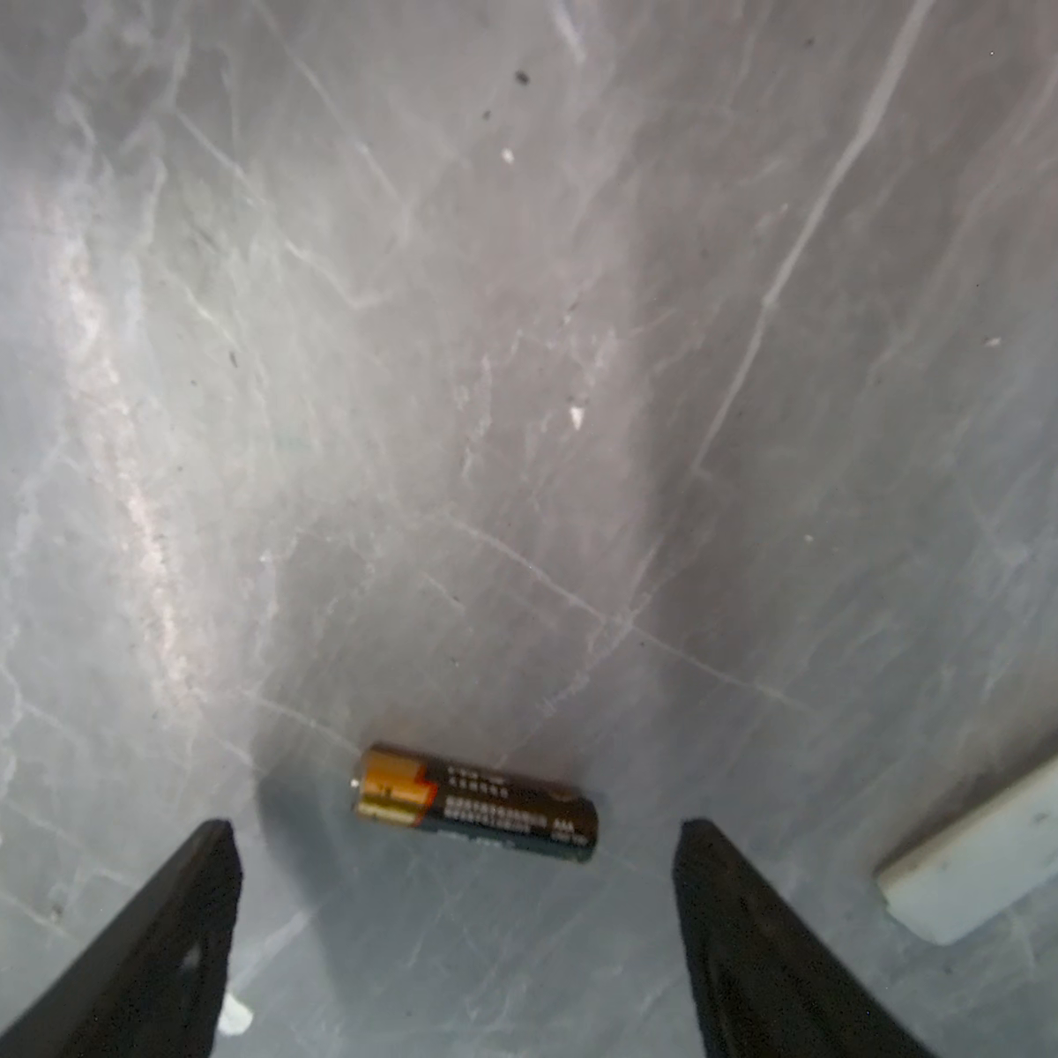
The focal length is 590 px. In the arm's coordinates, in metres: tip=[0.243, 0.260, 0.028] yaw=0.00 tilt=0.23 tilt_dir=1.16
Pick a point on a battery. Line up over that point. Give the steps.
Battery: pixel (419, 791)
Where the gripper would land: (456, 824)
Offset right in the image ≈ -0.006 m
Offset up in the image ≈ 0.005 m
Image right, in the arm's axes = (cos(yaw), sin(yaw)) = (cos(0.00), sin(0.00)) = (1.000, 0.000)
Image up, in the arm's axes = (-sin(yaw), cos(yaw)) = (0.000, 1.000)
Move = offset right · image right + offset up · image up = -0.006 · (1.000, 0.000) + 0.005 · (0.000, 1.000) = (-0.006, 0.005) m
Goal = tip + move = (0.243, 0.260) + (-0.006, 0.005) = (0.237, 0.265) m
Length of the move = √((-0.006)² + 0.005²) = 0.008 m
Already lined up (within 0.02 m)? 0.008 < 0.02, so yes
